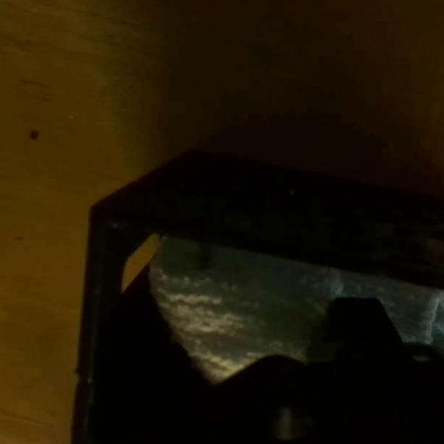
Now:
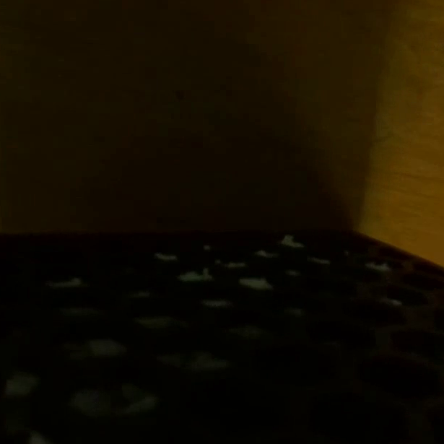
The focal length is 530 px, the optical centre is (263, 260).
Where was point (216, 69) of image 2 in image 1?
[371, 71]
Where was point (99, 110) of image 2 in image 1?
[283, 100]
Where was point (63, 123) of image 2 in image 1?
[257, 110]
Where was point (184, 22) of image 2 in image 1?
[350, 36]
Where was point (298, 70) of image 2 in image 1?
[435, 72]
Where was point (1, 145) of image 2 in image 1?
[215, 124]
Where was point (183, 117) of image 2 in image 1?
[343, 107]
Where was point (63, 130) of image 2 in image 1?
[257, 114]
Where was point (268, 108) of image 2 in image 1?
[409, 101]
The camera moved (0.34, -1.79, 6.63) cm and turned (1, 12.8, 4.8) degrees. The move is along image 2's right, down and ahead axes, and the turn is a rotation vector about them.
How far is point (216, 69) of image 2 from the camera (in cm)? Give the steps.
Same point in image 1: (371, 71)
Lens distortion: small
Corrected for the turn = (371, 71) rotated by (-1, -12.8, -4.8) degrees = (236, 81)
Shift in x = 236 - 216 = 20 px
Pixels from centre = 236 - 263 = -27 px
Depth = (focal length * move right - pixels from centre * move ahead) / shift = (530 * 0.34 - (-27) * 6.63) / 20 = (180.2 - (-179.01)) / 20 = 359.21 / 20 = 18.0 cm
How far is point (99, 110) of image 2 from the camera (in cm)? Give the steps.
Same point in image 1: (283, 100)
Lens distortion: small
Corrected for the turn = (283, 100) rotated by (-1, -12.8, -4.8) degrees = (150, 111)
Shift in x = 150 - 99 = 51 px
Pixels from centre = 150 - 263 = -113 px
Depth = (focal length * move right - pixels from centre * move ahead) / shift = (530 * 0.34 - (-113) * 6.63) / 51 = (180.2 - (-749.19)) / 51 = 929.39 / 51 = 18.2 cm
